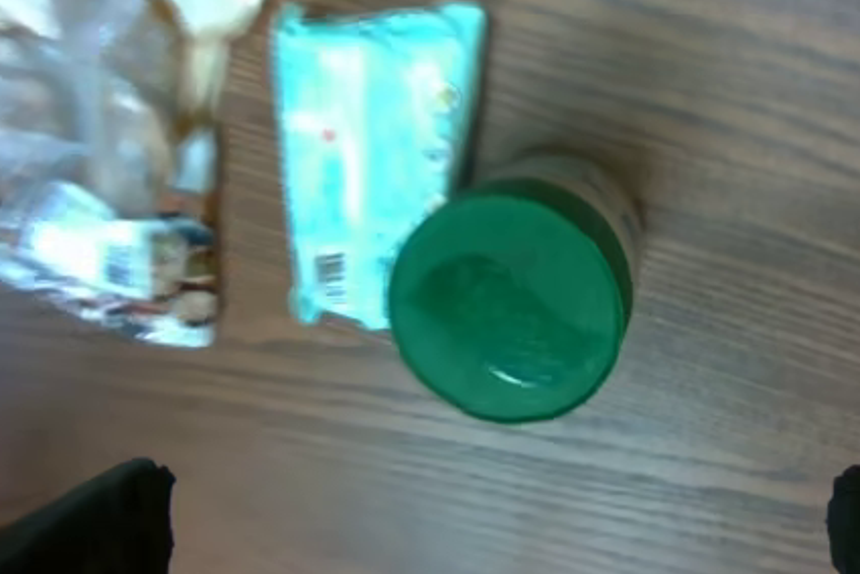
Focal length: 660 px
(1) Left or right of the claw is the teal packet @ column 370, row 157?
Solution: The teal packet @ column 370, row 157? left.
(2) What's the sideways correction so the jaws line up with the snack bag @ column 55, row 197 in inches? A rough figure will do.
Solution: Roughly 7 inches left.
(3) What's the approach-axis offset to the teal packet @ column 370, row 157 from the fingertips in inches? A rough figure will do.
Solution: The teal packet @ column 370, row 157: 6 inches.
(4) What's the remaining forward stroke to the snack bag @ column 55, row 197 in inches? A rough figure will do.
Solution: Roughly 7 inches.
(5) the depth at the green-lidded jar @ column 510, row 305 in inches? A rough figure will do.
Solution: Approximately 7 inches.
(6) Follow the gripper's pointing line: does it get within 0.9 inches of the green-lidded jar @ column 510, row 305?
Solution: yes
